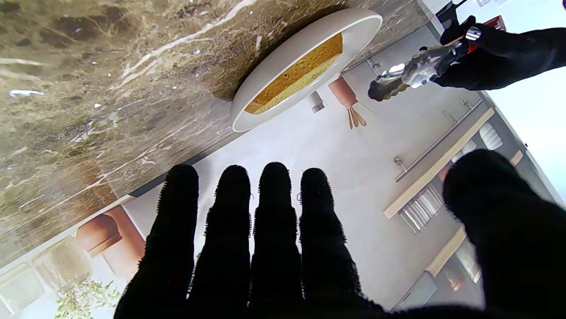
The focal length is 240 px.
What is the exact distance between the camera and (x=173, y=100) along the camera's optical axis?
0.814 ft

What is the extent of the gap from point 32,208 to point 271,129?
0.547 m

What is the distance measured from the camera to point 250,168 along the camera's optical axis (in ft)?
2.237

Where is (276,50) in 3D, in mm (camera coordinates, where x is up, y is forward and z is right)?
(118, 263, 1)

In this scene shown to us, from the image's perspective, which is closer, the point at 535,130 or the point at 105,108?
the point at 105,108

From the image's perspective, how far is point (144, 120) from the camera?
25.0cm

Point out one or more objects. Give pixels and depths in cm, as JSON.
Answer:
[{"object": "plate", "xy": [309, 49], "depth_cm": 23.9}]

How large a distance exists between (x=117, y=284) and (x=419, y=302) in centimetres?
77.9

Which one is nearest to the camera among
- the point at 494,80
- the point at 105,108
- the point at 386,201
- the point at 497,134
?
the point at 105,108

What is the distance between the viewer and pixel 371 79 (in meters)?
0.867

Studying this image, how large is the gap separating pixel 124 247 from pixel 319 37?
603mm

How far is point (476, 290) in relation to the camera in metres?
0.722

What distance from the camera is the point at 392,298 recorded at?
2.164 ft

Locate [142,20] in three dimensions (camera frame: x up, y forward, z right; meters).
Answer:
(0.080, 0.139, -0.077)

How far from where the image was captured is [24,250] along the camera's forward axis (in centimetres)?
40.9

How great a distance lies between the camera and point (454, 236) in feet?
2.482

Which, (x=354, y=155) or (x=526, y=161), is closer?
(x=354, y=155)

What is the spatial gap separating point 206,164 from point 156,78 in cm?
47.4
